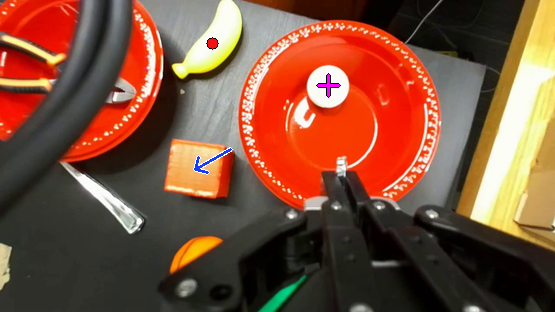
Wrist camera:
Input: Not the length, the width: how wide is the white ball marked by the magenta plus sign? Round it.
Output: 4 centimeters.
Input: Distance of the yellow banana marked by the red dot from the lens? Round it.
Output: 32 centimeters.
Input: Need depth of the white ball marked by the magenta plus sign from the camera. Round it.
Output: 31 centimeters.
